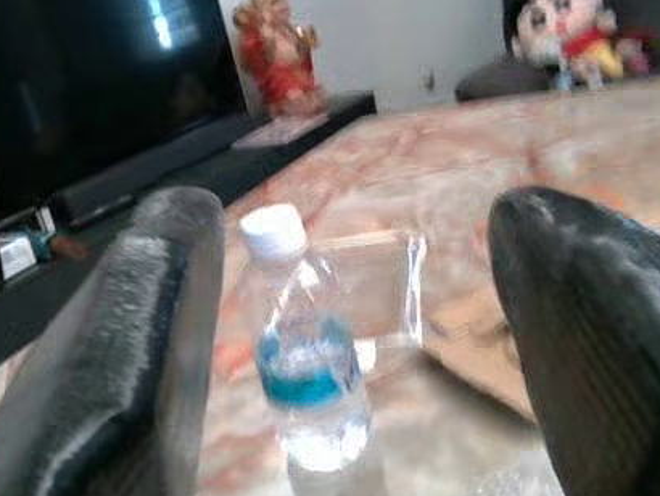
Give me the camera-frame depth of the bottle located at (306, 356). 30.2 centimeters.
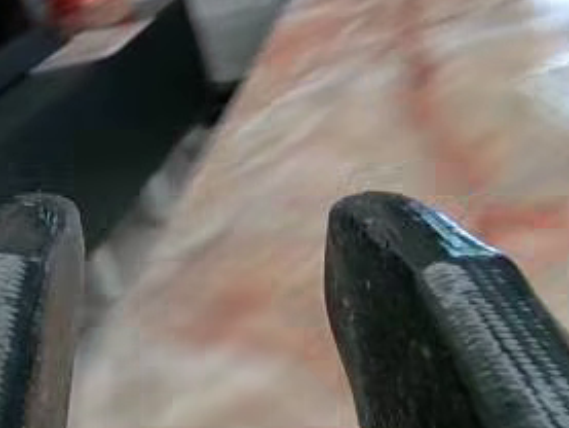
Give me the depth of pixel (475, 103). 53.0 centimeters.
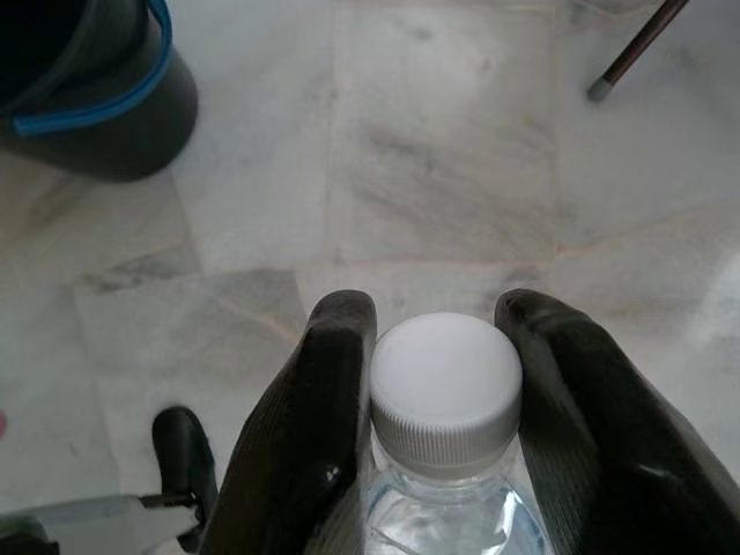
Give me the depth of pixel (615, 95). 66.4 centimeters.
